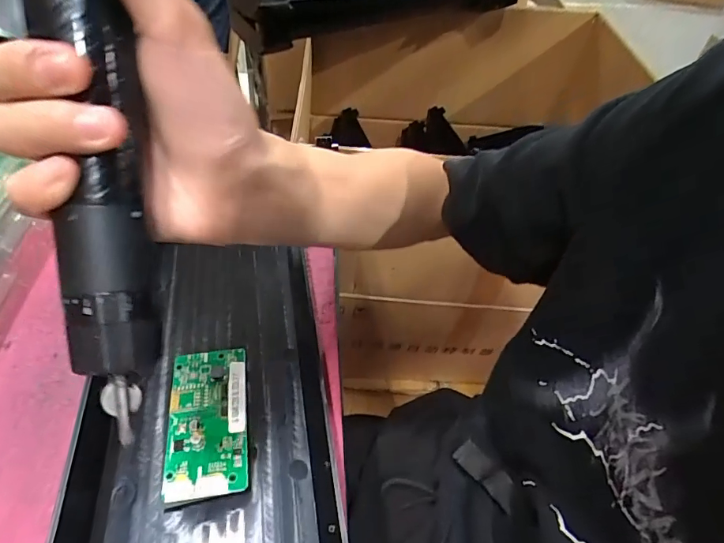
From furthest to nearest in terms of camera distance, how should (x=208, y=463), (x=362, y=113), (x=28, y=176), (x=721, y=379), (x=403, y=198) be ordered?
(x=362, y=113) → (x=403, y=198) → (x=208, y=463) → (x=721, y=379) → (x=28, y=176)

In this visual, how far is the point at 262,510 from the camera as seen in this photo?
9.88 inches

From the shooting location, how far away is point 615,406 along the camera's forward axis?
30.2 centimetres

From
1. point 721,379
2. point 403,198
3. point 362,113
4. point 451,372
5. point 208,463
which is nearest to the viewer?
point 721,379

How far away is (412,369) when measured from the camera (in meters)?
0.880

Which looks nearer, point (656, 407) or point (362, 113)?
point (656, 407)

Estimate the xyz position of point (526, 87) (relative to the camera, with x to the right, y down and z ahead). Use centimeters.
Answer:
(33.8, -38.3, 96.0)

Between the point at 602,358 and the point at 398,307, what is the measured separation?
418mm

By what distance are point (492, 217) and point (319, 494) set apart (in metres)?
0.215

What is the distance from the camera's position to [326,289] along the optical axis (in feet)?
1.206

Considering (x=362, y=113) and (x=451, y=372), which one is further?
(x=362, y=113)

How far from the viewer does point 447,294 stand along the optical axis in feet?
2.309

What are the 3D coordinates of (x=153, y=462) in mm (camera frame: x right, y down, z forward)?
(-126, 115, 262)

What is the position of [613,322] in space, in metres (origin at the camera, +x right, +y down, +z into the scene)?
(0.165, 0.034, 0.309)

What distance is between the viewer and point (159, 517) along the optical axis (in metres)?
0.245

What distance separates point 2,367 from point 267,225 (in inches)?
9.49

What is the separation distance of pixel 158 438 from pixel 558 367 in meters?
0.291

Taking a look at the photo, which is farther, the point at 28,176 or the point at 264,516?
the point at 264,516

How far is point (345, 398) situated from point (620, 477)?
2.188 ft

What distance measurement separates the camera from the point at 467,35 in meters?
0.865

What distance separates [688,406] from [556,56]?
2.770ft

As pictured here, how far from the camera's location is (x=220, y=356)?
30.6 centimetres

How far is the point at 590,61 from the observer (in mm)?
918
